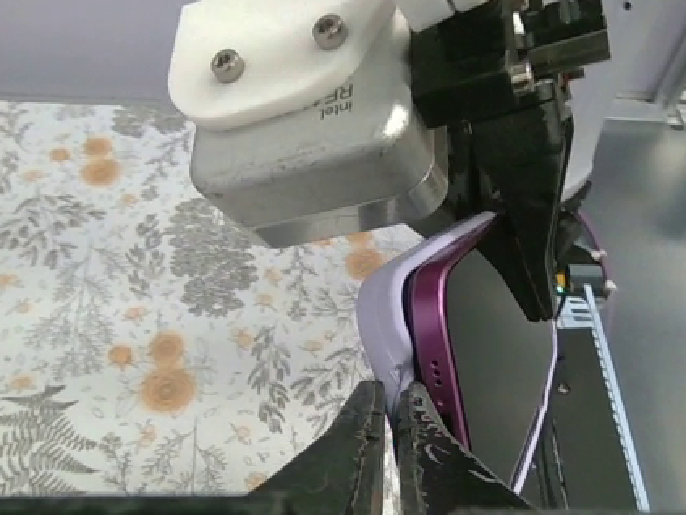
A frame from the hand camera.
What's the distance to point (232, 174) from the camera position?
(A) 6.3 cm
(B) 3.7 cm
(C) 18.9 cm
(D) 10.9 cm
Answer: D
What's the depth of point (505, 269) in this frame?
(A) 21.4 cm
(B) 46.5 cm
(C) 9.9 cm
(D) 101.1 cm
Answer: A
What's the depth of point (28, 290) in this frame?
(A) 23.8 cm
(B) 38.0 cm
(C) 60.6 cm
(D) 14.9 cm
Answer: C
